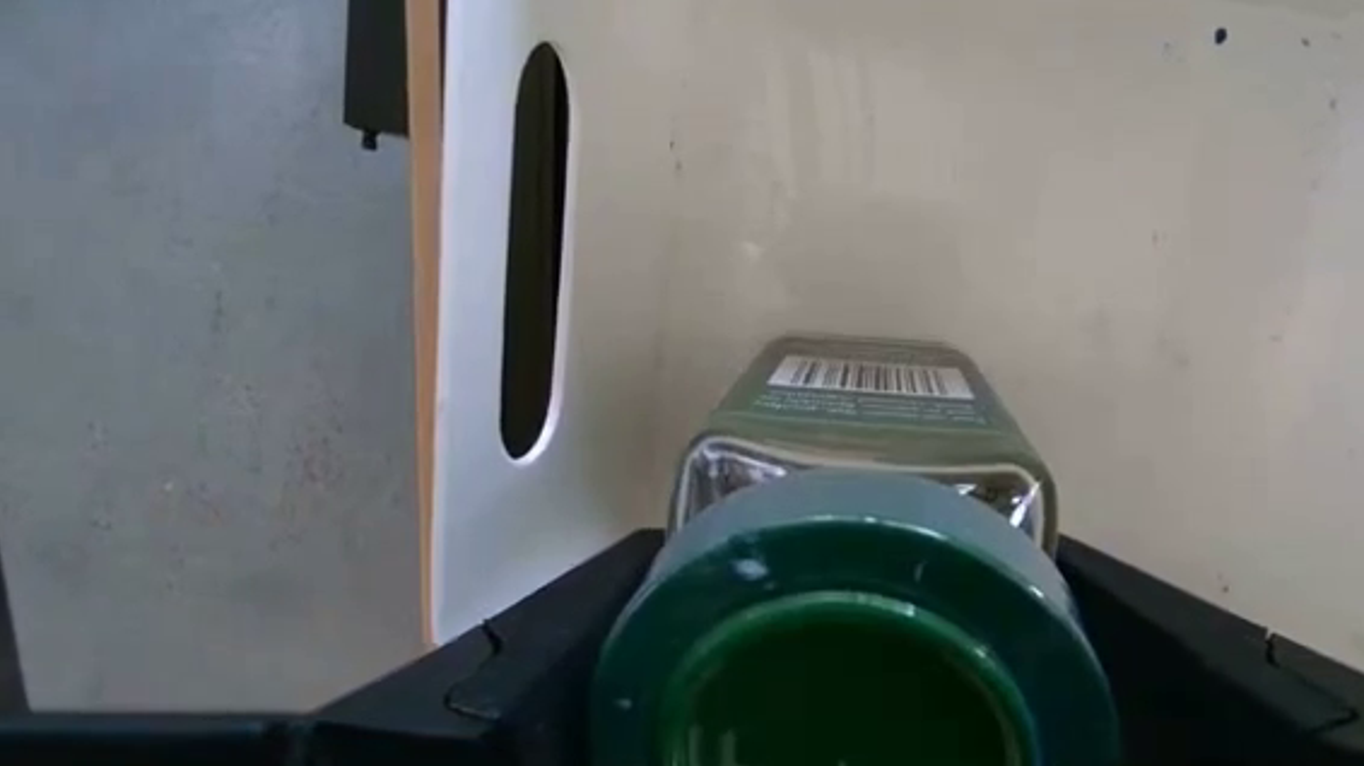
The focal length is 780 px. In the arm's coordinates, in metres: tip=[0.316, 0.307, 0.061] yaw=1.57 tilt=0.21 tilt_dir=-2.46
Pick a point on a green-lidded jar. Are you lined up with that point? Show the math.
Green-lidded jar: at (854, 709)
Going straight down, the gripper lands at: (845, 565)
Error right in the image ≈ 0.003 m
Error up in the image ≈ 0.006 m (measured in the arm's xy plane; from this camera angle, the point appears below the landing spot)
Image right, in the arm's axes = (cos(yaw), sin(yaw)) = (cos(1.57), sin(1.57)) = (0.001, 1.000)
Image up, in the arm's axes = (-sin(yaw), cos(yaw)) = (-1.000, 0.001)
Move = error right × image right + error up × image up = 0.003 × (0.001, 1.000) + 0.006 × (-1.000, 0.001) = (-0.006, 0.003) m
New position = tip + move = (0.316, 0.307) + (-0.006, 0.003) = (0.310, 0.310) m
Length of the move = √((-0.006)² + 0.003²) = 0.007 m
Lined up (within 0.02 m)? 0.007 < 0.02, so yes
